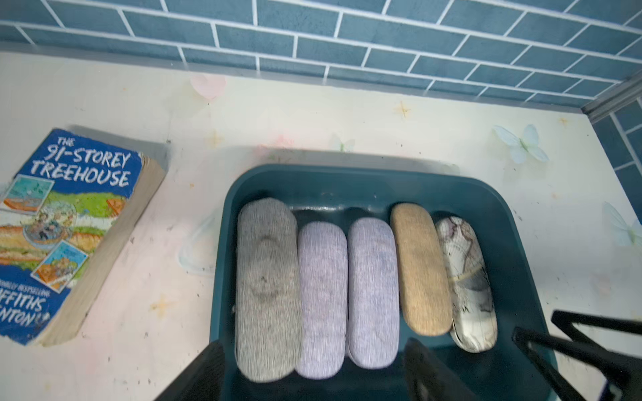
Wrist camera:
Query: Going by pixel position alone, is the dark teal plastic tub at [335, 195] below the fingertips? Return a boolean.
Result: False.
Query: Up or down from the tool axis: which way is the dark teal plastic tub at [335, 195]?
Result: Down.
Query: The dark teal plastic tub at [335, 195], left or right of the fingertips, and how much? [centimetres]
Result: 2.9 centimeters right.
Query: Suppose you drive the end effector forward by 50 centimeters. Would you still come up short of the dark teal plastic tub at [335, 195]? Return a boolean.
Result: False
